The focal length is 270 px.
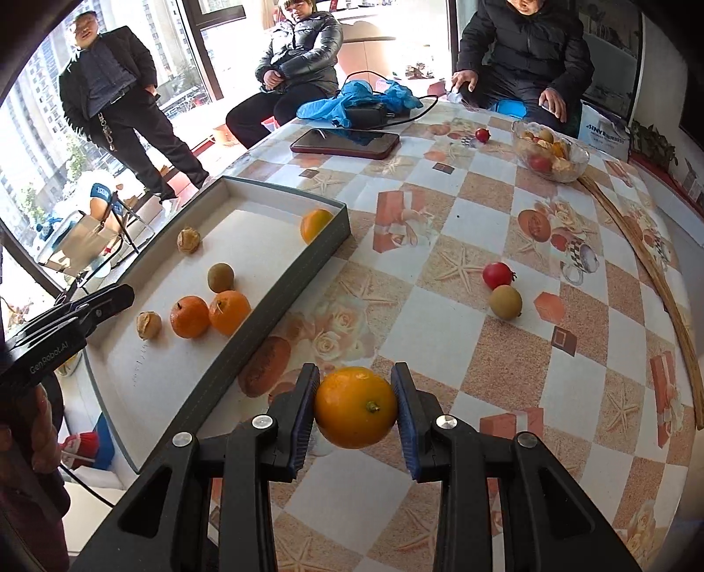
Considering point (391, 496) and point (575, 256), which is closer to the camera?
point (391, 496)

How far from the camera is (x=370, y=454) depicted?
155 millimetres

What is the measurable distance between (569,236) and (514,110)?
1002mm

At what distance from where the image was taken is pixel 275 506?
0.457ft

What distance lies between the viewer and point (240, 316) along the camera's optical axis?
196 mm

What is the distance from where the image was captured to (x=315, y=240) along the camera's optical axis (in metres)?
0.21

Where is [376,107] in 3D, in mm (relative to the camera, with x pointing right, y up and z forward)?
(36, 318, 362)

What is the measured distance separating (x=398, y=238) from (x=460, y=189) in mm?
110

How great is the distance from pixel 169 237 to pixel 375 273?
26.0cm

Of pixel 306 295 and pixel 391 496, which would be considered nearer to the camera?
pixel 391 496

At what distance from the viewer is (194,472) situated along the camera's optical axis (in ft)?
0.18

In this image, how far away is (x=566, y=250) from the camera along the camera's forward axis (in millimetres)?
214

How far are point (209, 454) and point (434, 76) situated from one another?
1.45 meters

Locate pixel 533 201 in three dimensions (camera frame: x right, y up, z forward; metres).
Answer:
(0.212, 0.118, 0.255)

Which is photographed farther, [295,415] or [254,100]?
[254,100]

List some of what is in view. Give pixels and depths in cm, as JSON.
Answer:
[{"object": "yellow orange", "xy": [355, 407], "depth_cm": 9.0}, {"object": "patterned table", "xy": [440, 308], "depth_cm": 20.3}]

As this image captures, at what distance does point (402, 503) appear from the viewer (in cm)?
13.4

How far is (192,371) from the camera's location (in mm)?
196
